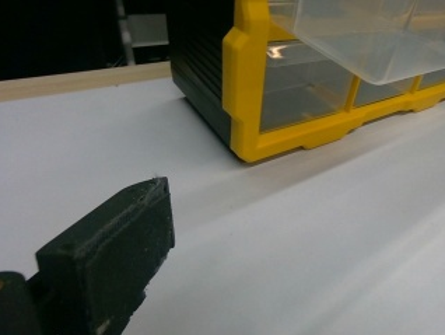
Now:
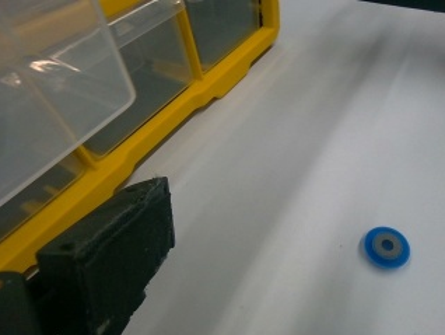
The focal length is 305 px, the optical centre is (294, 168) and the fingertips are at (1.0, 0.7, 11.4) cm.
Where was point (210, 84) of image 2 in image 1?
[417, 98]
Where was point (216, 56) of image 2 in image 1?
[426, 83]
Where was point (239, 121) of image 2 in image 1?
[428, 130]
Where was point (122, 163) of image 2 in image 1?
[362, 116]
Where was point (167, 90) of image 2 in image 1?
[388, 90]
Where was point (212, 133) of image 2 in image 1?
[408, 129]
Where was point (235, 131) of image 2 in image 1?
[425, 134]
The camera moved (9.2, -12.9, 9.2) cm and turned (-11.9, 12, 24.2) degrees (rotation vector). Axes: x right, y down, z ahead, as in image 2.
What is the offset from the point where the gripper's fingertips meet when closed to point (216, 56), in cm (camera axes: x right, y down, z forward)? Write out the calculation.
Match in image 1: (426, 83)
Lens distortion: small
With the camera's turn undone = (426, 83) rotated by (11.9, -12, -24.2) degrees = (305, -19)
Disparity in x = 305 - 216 = 89 px
Pixels from centre = 305 - 294 = 11 px
Depth = (focal length × move right - pixels from centre × move ahead) / disparity = (305 × 9.2 - 11 × 9.2) / 89 = (2806 - 101.2) / 89 = 2704.8 / 89 = 30.4 cm
Right of the camera = (x - centre x) × depth / focal length = (216 - 294) × 30.4 / 305 = -7.8 cm
Down from the camera = (y - centre y) × depth / focal length = (56 - 168) × 30.4 / 305 = -11.2 cm
From the fingertips = (right, down, depth) - fingertips = (-7.8, -11.2, 30.4) - (1.0, 0.7, 11.4) = (-8.8, -11.9, 19.0) cm
Between the fingers? no
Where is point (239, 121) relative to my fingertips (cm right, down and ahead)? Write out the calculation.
Match in image 1: (428, 130)
Lens distortion: small
With the camera's turn undone = (428, 130) rotated by (11.9, -12, -24.2) degrees = (325, 29)
Disparity in y = 29 - 121 = -92 px
Pixels from centre = 29 - 168 = -139 px
Depth = (focal length × move down - pixels from centre × move ahead) / disparity = (305 × (-12.9) - (-139) × 9.2) / (-92) = (-3934.5 - (-1278.8)) / (-92) = -2655.7 / (-92) = 28.9 cm
Right of the camera = (x - centre x) × depth / focal length = (239 - 294) × 28.9 / 305 = -5.2 cm
Down from the camera = (y - centre y) × depth / focal length = (121 - 168) × 28.9 / 305 = -4.5 cm
From the fingertips = (right, down, depth) - fingertips = (-5.2, -4.5, 28.9) - (1.0, 0.7, 11.4) = (-6.2, -5.2, 17.5) cm
Between the fingers? no
